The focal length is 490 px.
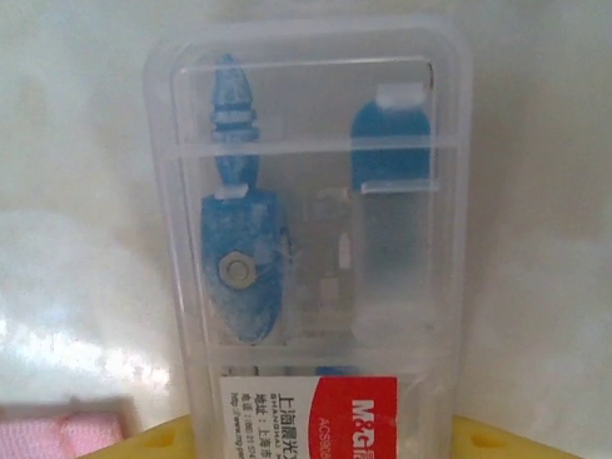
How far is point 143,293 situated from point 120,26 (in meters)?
0.044

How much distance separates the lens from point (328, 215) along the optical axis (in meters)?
0.072

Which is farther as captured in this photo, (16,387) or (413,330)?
(16,387)

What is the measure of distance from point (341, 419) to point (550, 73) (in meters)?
0.061

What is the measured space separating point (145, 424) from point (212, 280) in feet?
0.143

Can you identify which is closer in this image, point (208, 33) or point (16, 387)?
point (208, 33)

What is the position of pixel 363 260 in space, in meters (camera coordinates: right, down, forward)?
(0.009, 0.005, 0.073)

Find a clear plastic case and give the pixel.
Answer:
[319,265]

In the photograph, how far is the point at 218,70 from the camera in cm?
7.4

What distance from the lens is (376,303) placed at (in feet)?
0.242

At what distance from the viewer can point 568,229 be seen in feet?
0.263

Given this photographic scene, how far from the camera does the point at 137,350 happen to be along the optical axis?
0.093 m

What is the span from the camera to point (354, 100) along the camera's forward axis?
7.2 centimetres

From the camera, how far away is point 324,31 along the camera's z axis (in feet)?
0.245

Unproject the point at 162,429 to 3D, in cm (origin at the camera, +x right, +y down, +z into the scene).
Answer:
(-2.4, 3.4, 8.1)

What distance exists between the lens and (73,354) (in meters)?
0.094

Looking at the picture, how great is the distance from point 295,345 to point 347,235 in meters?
0.018
